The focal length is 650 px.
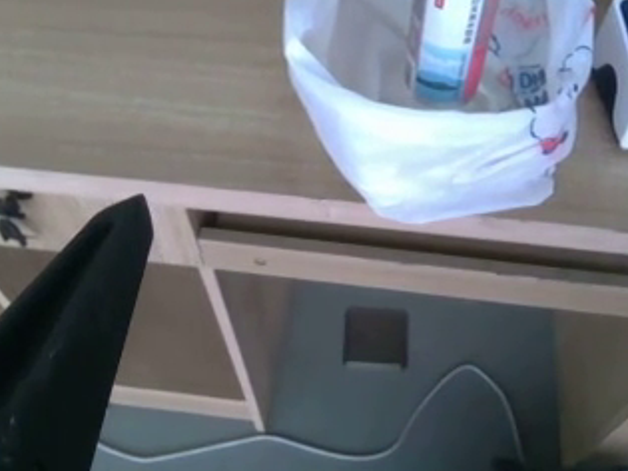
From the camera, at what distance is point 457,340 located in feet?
3.70

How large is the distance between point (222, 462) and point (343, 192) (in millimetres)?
688

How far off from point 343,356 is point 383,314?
0.351 feet

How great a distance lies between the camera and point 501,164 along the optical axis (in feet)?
1.33

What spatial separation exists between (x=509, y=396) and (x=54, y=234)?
2.569 ft

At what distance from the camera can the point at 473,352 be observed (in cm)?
111.5

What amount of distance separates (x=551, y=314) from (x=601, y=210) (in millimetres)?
741

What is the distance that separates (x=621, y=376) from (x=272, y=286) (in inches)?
19.00

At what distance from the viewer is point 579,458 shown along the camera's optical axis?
0.92m

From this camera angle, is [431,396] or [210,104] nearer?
[210,104]

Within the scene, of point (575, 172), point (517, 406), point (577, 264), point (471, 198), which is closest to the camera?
point (471, 198)

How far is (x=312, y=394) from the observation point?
1.08 meters

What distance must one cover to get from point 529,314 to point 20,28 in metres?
0.92

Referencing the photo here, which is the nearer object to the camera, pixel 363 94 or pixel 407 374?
pixel 363 94

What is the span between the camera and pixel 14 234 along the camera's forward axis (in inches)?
21.57

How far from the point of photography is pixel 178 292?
1.06m

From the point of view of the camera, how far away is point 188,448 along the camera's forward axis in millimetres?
1034

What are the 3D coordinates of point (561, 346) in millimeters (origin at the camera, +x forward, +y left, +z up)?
(1072, -409, -184)

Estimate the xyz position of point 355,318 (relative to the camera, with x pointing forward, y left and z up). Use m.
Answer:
(1.158, -0.075, -0.147)

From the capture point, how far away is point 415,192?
1.336 feet

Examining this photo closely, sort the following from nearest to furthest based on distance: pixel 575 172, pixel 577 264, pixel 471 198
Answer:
pixel 471 198
pixel 575 172
pixel 577 264

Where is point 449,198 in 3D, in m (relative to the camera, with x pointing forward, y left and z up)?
(0.417, -0.087, 0.023)
